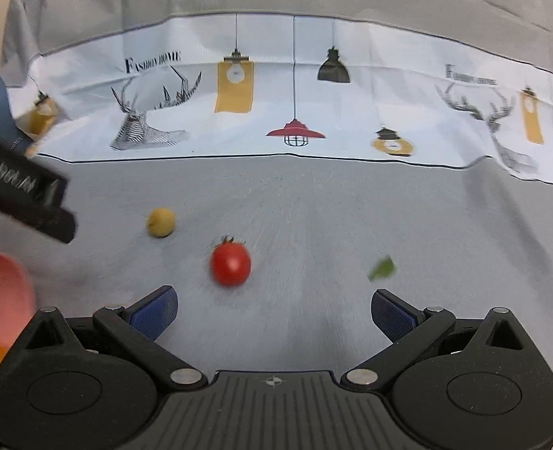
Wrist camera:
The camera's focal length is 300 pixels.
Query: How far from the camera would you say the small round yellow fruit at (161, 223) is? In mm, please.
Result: 253 mm
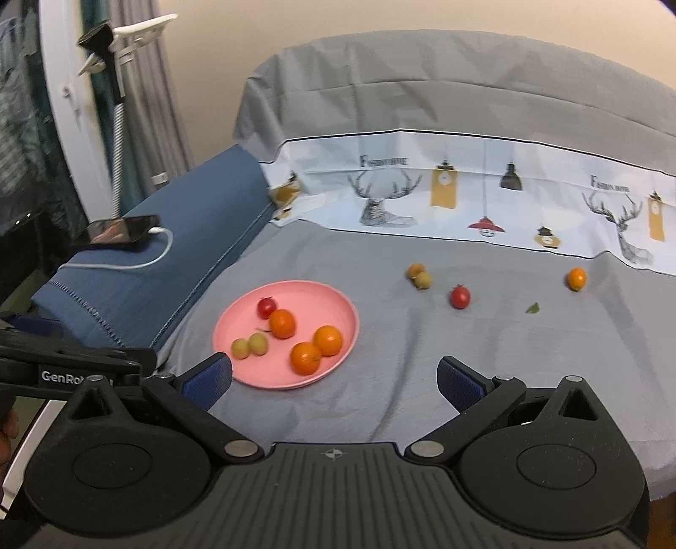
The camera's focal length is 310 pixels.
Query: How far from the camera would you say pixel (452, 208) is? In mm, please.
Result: 674 mm
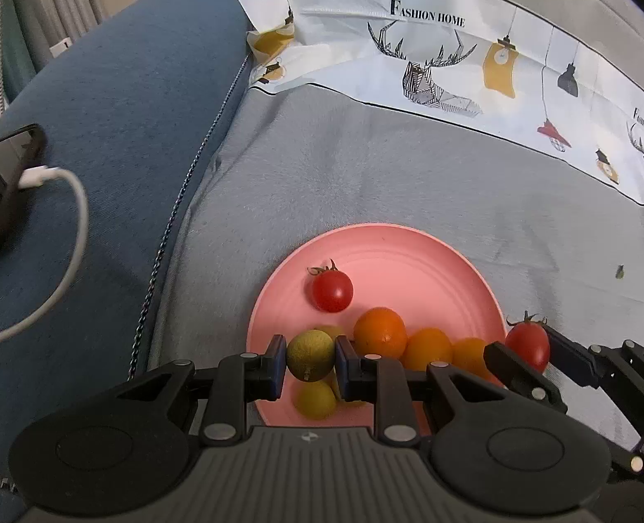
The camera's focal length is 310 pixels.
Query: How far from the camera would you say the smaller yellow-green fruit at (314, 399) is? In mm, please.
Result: 187 mm
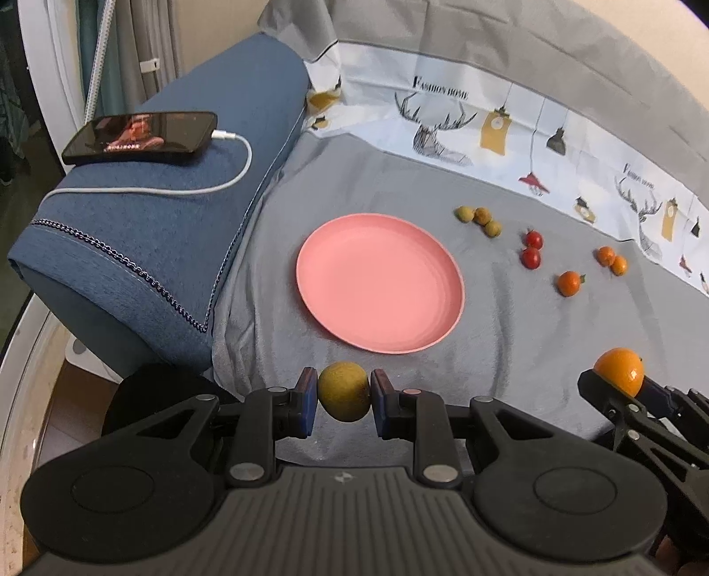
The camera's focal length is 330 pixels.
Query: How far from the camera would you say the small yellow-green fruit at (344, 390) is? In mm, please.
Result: 128 mm
